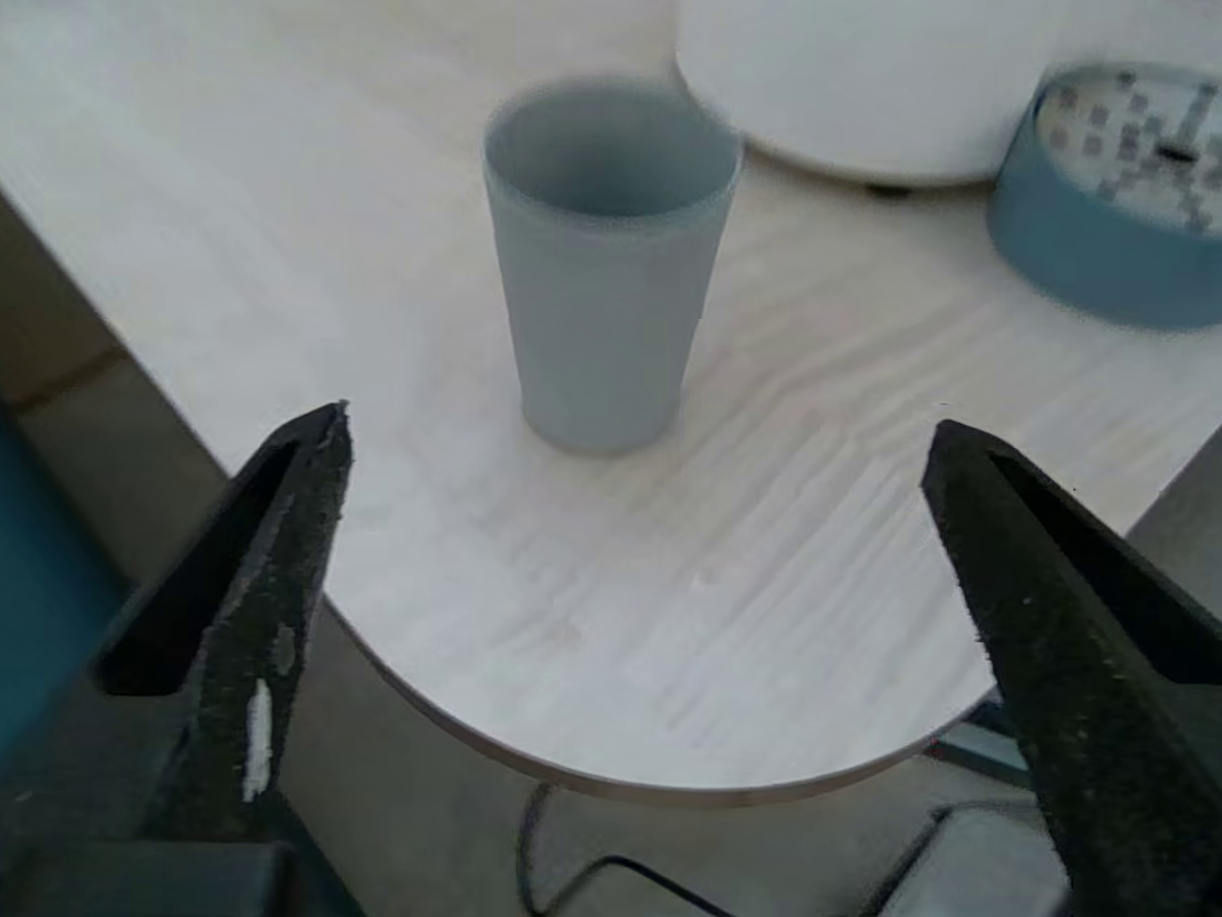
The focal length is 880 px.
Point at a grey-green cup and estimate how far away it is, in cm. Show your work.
Position in the image: (608, 158)
Opposite edges: (540, 433), (631, 79)
Size in the image = √((631 - 540)² + (433 - 79)²) = 366 px
Actual size ≈ 13.5 cm
Depth = focal length × actual size / size in the image = 880 × 13.5 / 366 = 32.5 cm
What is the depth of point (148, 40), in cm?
57.6
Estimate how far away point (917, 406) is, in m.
0.370
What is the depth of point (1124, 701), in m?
0.086
